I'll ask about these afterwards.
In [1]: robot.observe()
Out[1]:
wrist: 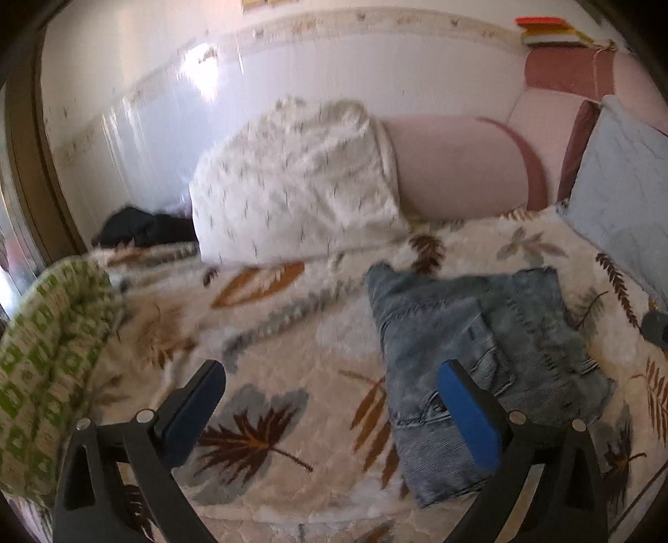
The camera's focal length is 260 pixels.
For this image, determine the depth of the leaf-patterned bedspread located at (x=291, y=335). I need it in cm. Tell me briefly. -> Around 29.4 cm.
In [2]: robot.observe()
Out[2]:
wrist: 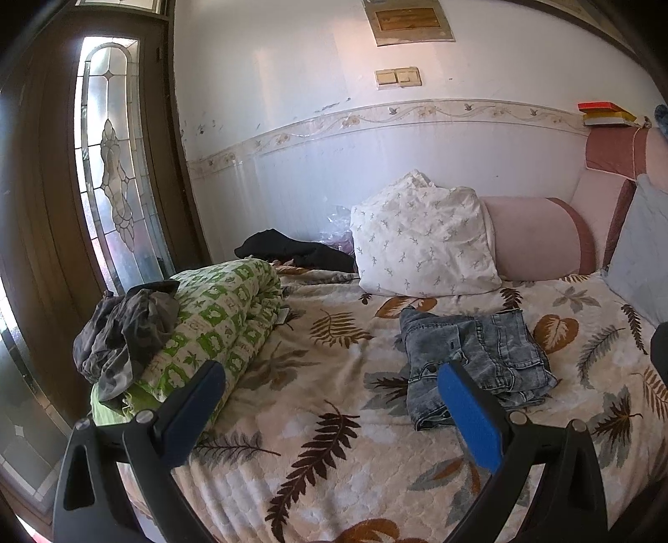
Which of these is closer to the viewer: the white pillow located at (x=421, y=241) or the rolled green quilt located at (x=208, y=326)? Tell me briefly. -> The rolled green quilt, by the look of it.
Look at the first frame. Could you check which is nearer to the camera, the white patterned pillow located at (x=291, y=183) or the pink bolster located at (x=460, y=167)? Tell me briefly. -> The white patterned pillow is closest.
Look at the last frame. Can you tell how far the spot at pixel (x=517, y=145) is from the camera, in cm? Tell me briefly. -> 66.0 cm or so.
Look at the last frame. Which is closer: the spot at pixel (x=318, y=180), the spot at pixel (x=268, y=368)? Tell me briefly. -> the spot at pixel (x=268, y=368)
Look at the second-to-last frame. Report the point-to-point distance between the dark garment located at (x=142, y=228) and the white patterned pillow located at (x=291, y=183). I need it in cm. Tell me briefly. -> It's about 39.6 cm.
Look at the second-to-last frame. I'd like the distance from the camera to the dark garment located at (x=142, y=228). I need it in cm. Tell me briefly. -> About 47.3 cm from the camera.
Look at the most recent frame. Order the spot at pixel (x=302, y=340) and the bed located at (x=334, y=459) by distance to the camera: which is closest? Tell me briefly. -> The bed located at (x=334, y=459) is closest.
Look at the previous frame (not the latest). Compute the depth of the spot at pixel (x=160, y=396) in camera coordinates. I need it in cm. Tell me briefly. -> It's about 23.0 cm away.
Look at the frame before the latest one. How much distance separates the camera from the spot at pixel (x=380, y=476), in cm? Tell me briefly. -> It's roughly 15.8 cm from the lens.
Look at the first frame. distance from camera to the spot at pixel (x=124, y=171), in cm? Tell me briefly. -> About 64.3 cm.
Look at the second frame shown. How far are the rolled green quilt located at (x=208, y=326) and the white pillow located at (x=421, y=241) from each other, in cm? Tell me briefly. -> Somewhere around 50.3 cm.
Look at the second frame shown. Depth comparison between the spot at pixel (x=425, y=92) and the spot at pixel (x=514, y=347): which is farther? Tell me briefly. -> The spot at pixel (x=425, y=92) lies farther out.
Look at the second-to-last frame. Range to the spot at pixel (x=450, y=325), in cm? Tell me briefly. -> Roughly 20.2 cm.
